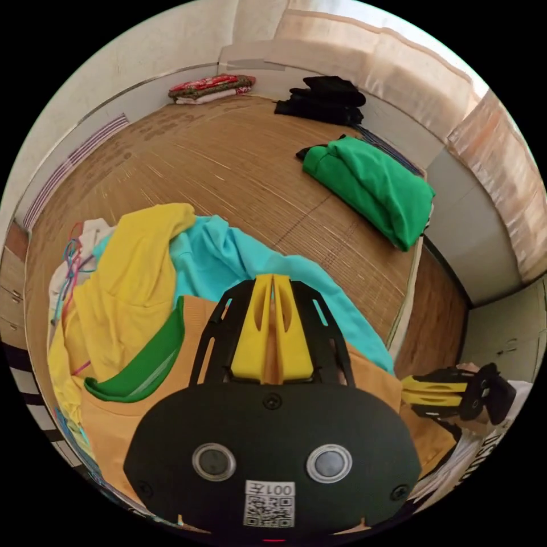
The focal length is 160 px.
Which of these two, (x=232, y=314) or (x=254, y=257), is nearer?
(x=232, y=314)

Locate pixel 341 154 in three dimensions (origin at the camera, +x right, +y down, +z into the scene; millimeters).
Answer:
(153, -295, 298)

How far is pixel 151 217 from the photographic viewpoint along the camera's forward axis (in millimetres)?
199

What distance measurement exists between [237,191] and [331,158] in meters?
0.247

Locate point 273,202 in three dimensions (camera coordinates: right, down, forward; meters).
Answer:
(-0.006, -0.163, 0.324)

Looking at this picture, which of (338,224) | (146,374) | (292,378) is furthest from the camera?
(338,224)

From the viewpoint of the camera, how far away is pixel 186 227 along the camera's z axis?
22.5 centimetres

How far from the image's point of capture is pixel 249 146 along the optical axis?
16.16 inches

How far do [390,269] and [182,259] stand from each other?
388 mm

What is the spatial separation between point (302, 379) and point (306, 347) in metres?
0.016

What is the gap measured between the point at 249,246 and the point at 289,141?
0.502 metres

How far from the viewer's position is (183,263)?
18.7 centimetres

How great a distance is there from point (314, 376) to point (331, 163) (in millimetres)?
436

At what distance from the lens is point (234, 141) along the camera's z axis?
0.421 meters

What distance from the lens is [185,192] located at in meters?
0.316

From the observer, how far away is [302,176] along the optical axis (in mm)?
373

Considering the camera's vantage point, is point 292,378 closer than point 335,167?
Yes

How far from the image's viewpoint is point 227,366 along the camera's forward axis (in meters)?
0.062

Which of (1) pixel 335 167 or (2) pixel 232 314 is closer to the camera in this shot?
(2) pixel 232 314

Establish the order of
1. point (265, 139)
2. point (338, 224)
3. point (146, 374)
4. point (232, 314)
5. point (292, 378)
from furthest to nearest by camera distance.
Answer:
1. point (265, 139)
2. point (338, 224)
3. point (146, 374)
4. point (232, 314)
5. point (292, 378)

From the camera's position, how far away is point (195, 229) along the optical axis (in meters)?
0.237

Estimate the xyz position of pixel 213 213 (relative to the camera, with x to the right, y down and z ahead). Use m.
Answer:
(-0.127, -0.129, 0.295)

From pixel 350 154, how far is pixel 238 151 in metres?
0.323
